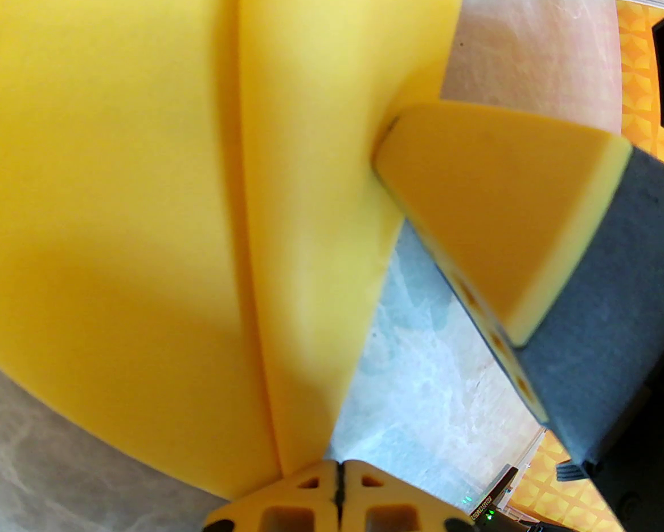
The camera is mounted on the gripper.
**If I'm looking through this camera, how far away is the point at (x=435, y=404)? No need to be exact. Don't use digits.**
One hundred twenty-eight millimetres.

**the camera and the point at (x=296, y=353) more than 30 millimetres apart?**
Yes.

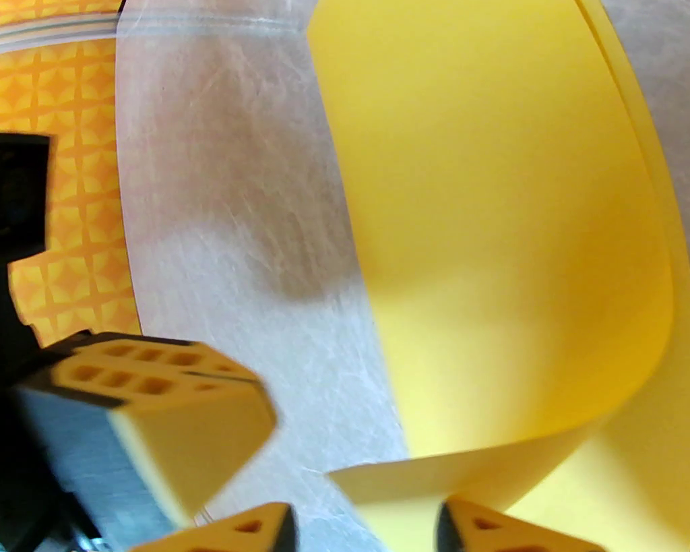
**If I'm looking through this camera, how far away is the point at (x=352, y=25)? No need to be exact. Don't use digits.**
One hundred thirty-three millimetres.

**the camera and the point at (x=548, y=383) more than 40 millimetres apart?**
Yes.

